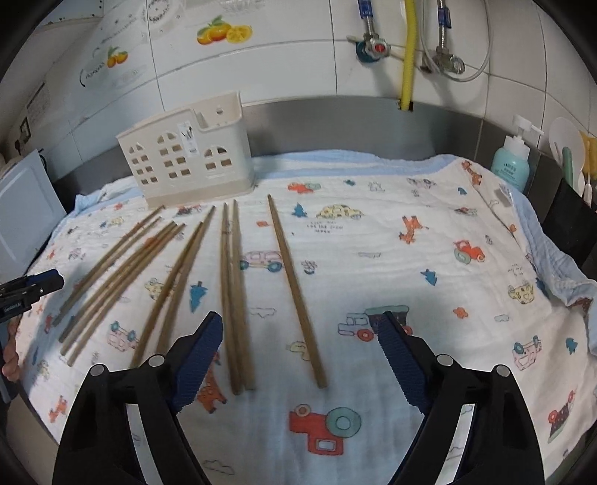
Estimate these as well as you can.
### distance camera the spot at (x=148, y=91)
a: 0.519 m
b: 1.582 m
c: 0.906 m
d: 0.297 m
d: 0.297 m

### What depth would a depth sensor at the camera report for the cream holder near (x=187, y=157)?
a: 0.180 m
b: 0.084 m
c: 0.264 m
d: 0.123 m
c: 0.264 m

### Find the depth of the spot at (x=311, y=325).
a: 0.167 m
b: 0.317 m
a: 0.167 m

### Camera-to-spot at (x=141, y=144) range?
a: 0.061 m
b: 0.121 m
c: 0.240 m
c: 0.240 m

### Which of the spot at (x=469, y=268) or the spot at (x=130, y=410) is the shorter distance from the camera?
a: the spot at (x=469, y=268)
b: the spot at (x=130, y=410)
b: the spot at (x=130, y=410)

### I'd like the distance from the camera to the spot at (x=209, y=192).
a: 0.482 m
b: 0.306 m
b: 0.306 m

